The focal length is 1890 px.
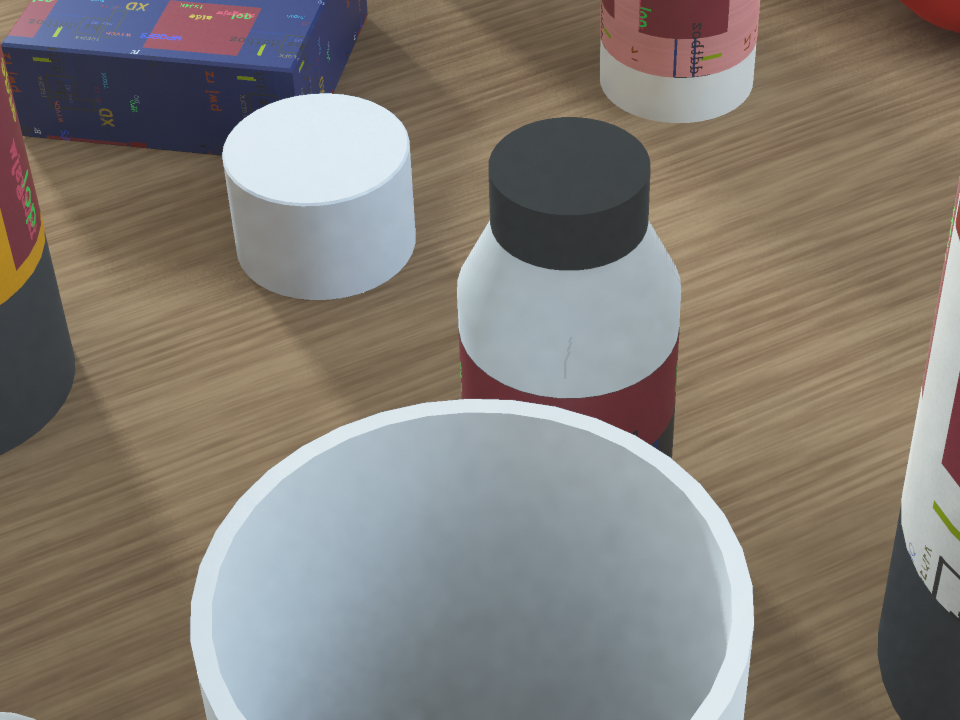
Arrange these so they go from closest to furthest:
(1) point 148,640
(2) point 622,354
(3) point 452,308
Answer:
(2) point 622,354 < (1) point 148,640 < (3) point 452,308

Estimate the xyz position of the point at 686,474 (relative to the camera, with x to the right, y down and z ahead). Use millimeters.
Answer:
(31, 17, 283)

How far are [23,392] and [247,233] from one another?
0.07 meters

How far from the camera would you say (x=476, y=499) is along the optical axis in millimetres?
308

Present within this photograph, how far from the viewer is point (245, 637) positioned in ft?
0.95

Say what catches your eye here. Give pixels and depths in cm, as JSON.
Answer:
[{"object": "cylinder", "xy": [320, 195], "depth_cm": 45.0}]

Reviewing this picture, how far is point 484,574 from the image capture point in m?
0.32

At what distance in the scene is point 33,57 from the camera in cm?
50.3

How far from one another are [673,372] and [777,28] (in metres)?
0.21

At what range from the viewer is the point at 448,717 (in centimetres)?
34.7

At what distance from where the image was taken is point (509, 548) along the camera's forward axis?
315 millimetres

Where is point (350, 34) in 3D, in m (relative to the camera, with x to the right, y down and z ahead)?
(-0.037, -0.094, 0.545)

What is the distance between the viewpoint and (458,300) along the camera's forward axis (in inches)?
14.46

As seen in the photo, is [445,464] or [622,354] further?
[622,354]

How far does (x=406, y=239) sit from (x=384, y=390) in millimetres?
47

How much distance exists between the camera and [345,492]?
297 mm

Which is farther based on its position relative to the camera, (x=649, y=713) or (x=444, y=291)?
(x=444, y=291)

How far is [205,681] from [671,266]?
0.478ft
